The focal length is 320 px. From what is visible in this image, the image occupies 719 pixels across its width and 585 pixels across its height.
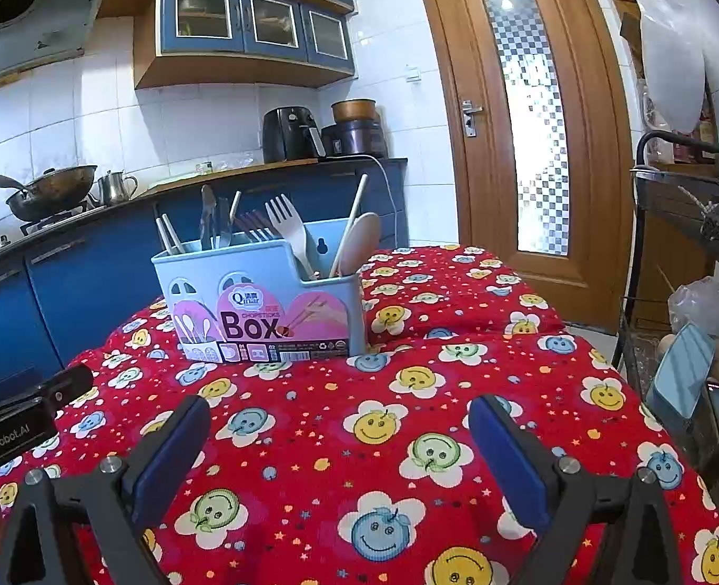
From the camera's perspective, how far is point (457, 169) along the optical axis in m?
1.433

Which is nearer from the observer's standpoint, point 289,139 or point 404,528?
point 404,528

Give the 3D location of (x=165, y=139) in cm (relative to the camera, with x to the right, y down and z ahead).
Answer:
(-80.8, -66.2, 107.7)

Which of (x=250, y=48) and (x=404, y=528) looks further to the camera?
(x=250, y=48)

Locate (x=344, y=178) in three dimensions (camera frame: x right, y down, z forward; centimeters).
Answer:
(-5.6, -46.8, 126.7)

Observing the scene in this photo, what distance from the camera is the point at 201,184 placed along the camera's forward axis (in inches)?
30.85

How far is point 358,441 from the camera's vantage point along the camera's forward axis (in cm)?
17.5

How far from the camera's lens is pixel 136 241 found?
667 millimetres

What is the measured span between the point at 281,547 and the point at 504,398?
16.1cm

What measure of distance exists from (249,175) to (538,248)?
1.264m

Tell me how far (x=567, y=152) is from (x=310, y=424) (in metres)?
1.471

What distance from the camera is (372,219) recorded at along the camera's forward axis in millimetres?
220

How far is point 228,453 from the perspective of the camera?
0.559 feet

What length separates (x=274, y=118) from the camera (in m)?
1.224

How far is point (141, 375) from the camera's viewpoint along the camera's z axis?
263 mm

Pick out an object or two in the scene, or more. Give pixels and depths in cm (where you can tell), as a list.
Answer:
- pale fork [293, 230]: 29.3 cm
- wooden spoon [361, 245]: 22.5 cm
- black wire rack [694, 234]

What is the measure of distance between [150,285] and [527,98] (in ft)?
5.227

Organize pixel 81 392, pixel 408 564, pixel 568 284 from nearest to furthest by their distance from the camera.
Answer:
pixel 408 564 < pixel 81 392 < pixel 568 284
